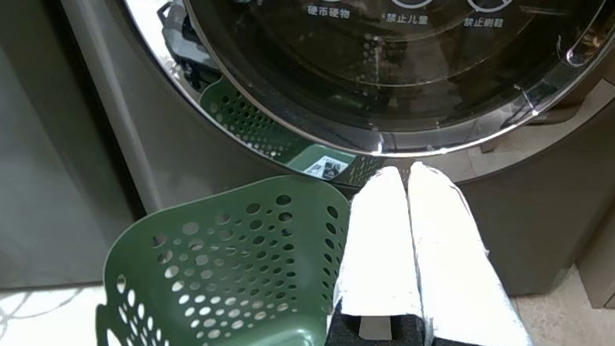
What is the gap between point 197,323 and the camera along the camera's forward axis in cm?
70.4

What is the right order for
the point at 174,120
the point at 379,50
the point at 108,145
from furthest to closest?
the point at 108,145, the point at 174,120, the point at 379,50

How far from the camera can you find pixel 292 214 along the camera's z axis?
651 millimetres

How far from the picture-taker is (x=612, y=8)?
452 mm

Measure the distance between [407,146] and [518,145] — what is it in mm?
125

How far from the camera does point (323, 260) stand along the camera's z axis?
68.6 centimetres

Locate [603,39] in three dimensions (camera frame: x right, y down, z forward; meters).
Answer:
(0.286, -0.130, 0.467)

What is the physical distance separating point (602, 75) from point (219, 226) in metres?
0.457

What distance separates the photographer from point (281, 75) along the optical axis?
52.2cm

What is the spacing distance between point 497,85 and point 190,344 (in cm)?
52.1

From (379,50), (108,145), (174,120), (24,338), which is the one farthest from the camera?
(24,338)

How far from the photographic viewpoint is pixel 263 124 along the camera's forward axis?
1.826 ft

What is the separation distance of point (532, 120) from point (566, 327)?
1.447 ft

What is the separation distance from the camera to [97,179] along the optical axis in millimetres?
697

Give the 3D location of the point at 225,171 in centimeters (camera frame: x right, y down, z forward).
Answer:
(-9.8, -0.1, 62.6)

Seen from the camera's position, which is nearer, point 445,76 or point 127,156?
point 445,76

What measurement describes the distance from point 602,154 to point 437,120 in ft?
0.709

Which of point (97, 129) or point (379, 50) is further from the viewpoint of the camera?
point (97, 129)

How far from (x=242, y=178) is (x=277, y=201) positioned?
0.050m

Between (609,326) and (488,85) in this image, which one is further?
(609,326)

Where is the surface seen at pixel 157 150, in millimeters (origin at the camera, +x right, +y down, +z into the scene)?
(-173, -25, 613)

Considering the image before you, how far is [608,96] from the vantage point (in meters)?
0.506

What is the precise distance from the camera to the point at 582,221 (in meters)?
0.666
